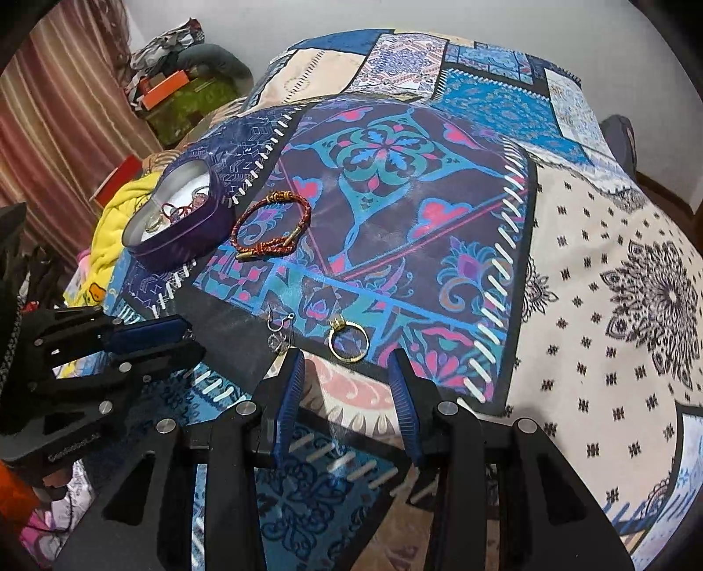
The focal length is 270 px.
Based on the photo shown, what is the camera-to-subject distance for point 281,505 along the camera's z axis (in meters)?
0.095

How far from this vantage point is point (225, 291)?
0.154 metres

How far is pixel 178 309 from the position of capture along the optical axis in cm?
15.5

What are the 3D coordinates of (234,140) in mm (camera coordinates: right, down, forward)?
(-110, -153, 230)

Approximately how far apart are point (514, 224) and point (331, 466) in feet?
0.531

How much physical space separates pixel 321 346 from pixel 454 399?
0.228 ft

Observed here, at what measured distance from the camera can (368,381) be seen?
0.393 ft

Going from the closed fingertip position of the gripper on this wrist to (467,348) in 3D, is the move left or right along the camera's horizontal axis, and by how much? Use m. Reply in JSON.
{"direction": "right", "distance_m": 0.059}

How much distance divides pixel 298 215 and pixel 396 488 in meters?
0.165

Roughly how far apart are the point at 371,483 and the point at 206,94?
1773 mm

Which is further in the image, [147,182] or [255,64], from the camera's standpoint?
[255,64]

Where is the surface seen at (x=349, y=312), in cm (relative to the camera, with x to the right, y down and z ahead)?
(0.3, 1.1, 14.0)

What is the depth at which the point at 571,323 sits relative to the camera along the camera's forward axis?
10.7 centimetres

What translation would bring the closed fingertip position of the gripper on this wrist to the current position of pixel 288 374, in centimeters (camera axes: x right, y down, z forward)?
(-2.1, -0.5, -3.3)

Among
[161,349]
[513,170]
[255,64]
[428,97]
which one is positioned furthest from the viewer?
[255,64]

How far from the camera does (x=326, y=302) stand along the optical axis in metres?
0.145

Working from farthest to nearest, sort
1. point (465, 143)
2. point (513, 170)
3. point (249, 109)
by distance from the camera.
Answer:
point (249, 109), point (465, 143), point (513, 170)

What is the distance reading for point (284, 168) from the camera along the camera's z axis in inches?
7.74

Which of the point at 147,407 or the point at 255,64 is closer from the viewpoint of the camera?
the point at 147,407

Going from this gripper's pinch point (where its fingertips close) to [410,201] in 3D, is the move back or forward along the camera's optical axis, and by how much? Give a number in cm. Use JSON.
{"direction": "forward", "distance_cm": 2.5}

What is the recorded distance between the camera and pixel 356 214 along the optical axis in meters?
0.163

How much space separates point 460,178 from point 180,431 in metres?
0.187

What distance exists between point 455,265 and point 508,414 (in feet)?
0.274

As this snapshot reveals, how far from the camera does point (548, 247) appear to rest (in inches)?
4.97

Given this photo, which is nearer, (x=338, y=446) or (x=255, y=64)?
(x=338, y=446)

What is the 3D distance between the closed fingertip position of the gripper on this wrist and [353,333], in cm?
1.6

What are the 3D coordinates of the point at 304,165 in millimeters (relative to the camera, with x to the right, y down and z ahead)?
(-29, -95, 189)
